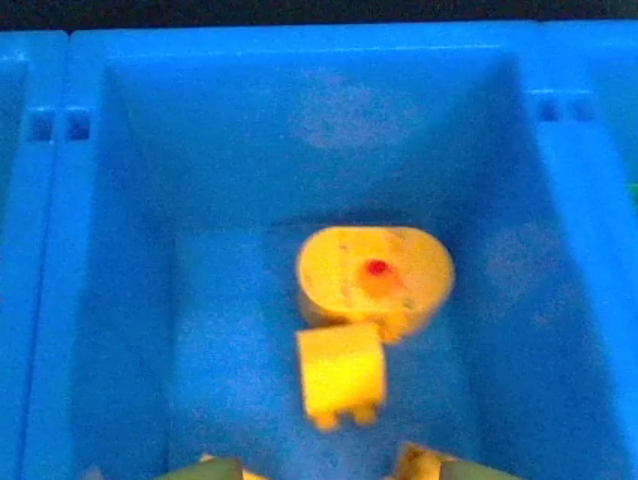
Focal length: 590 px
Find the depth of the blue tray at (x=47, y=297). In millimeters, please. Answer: 148 mm.
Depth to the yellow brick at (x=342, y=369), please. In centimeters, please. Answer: 22.3 cm.
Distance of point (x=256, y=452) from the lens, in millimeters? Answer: 233 mm.
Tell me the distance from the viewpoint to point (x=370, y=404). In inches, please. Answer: 9.1 in.
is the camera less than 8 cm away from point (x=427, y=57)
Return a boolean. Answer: False
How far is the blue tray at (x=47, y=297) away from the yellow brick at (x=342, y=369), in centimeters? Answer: 11.4 cm.
